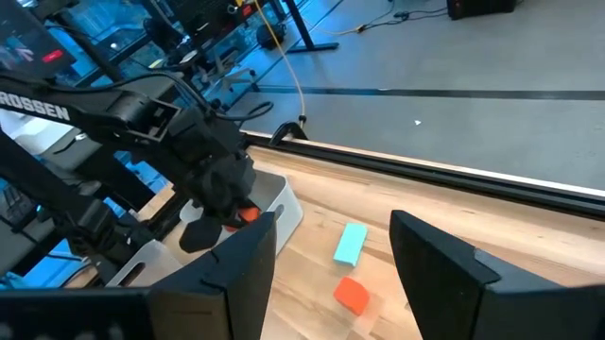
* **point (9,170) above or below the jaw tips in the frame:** above
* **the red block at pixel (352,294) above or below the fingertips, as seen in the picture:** below
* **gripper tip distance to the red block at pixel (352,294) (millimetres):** 294
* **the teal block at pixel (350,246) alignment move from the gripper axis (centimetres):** right 4.8, down 19.9
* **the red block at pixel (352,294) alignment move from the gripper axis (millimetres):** right 41, down 214
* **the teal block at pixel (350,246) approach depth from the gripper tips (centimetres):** 27.4
